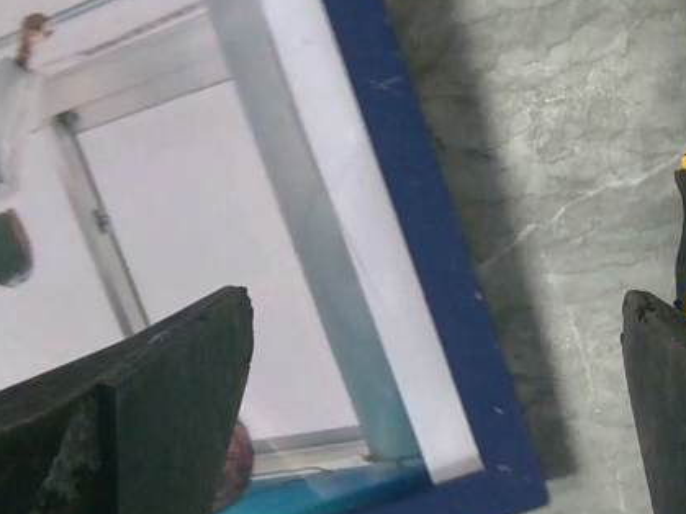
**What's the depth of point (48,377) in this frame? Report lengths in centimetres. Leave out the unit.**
10.3

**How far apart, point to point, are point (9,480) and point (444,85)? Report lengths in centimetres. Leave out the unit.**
22.6

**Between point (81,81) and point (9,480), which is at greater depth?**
point (81,81)

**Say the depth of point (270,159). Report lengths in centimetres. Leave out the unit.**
26.9

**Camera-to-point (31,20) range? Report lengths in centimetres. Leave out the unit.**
28.1

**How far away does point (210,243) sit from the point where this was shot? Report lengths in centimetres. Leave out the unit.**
28.2

